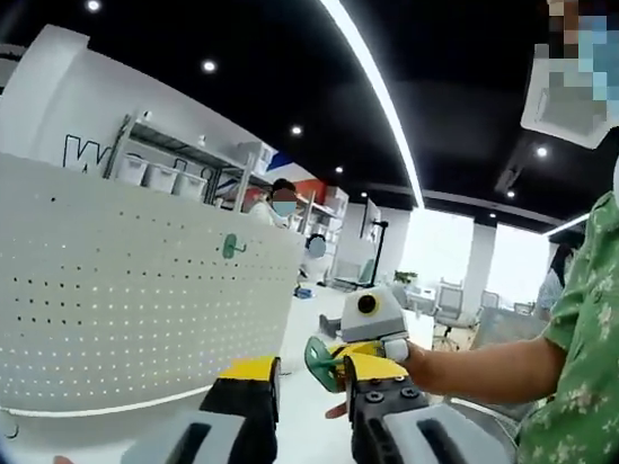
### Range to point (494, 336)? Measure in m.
0.8m

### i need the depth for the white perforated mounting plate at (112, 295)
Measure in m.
0.2m

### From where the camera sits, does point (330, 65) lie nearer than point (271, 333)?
no

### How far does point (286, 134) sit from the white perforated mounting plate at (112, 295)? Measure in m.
4.0m

